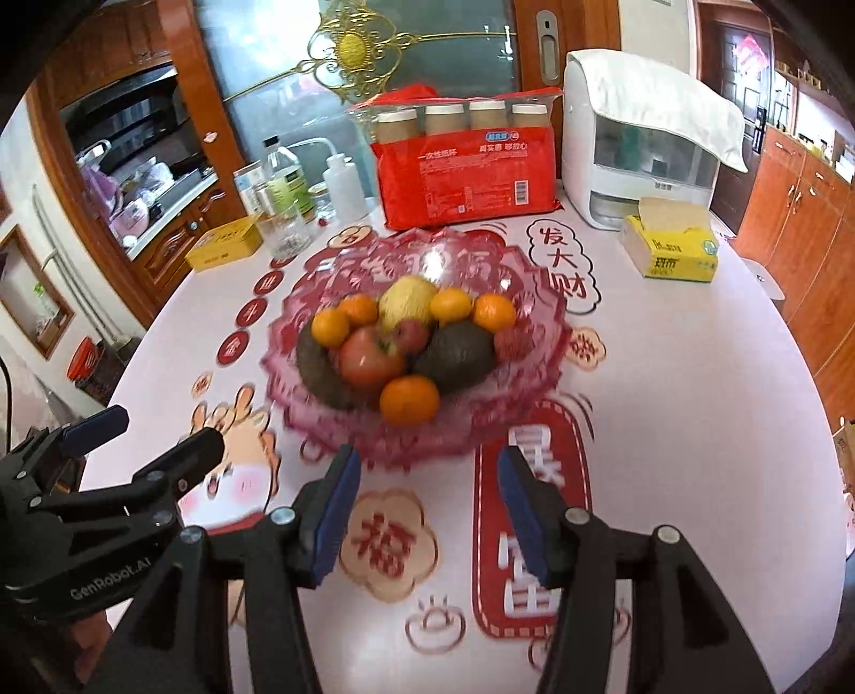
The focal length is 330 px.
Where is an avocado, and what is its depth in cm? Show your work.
Pixel: (458, 357)
Opposite edges: (432, 336), (485, 378)
Span in pixels = √((485 − 432)² + (378 − 336)²) = 68 px
True span ≈ 5.6 cm
Distance = focal length × true span ÷ span in pixels = 330 × 5.6 ÷ 68 = 27.2 cm
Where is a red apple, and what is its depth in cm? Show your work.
Pixel: (369, 360)
Opposite edges: (347, 384), (390, 341)
Span in pixels = √((390 − 347)² + (384 − 341)²) = 61 px
True span ≈ 5.2 cm
Distance = focal length × true span ÷ span in pixels = 330 × 5.2 ÷ 61 = 28.1 cm
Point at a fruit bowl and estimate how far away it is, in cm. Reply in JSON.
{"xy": [476, 263], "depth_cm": 34.4}
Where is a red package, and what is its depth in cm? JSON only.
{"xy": [491, 172], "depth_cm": 41.8}
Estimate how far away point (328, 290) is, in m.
0.346
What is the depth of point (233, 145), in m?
0.500
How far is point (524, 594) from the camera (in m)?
0.192
